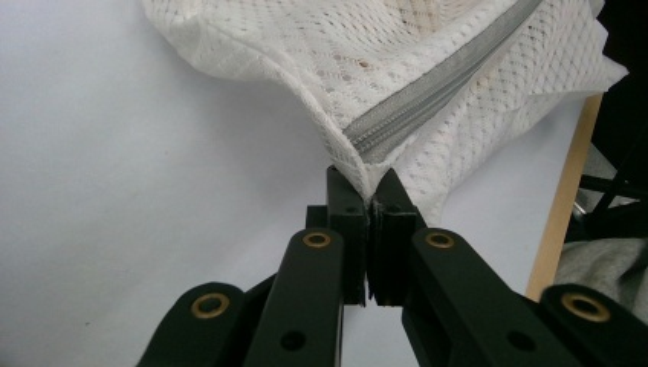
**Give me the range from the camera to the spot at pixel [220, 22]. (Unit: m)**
About 0.122 m.

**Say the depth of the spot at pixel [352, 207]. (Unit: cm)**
About 8.5 cm.

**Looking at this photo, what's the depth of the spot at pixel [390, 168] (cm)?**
About 11.0 cm.

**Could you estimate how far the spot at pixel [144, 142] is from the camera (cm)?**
About 15.4 cm.

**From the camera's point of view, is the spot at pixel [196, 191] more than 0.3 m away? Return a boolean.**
False

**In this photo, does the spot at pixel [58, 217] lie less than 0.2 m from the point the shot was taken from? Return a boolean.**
True

